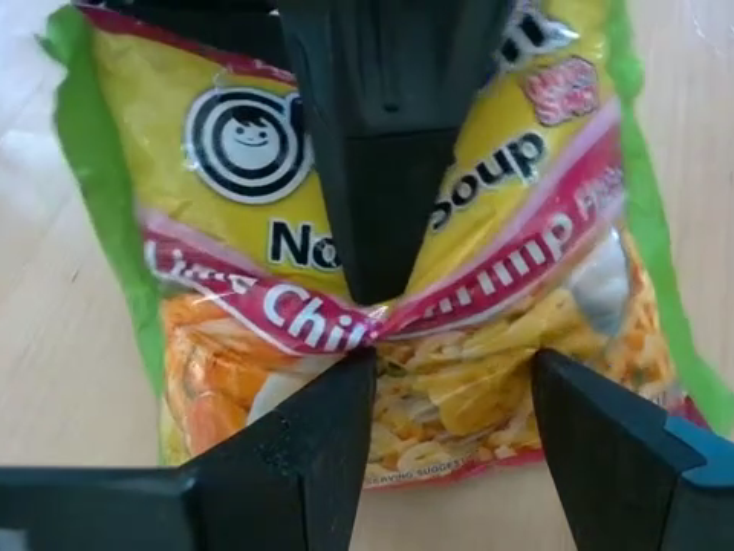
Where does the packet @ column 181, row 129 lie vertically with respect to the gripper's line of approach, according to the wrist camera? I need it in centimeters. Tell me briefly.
Offset is 5.0 cm up.
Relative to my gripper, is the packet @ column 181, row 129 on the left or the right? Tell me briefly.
I'd say left.
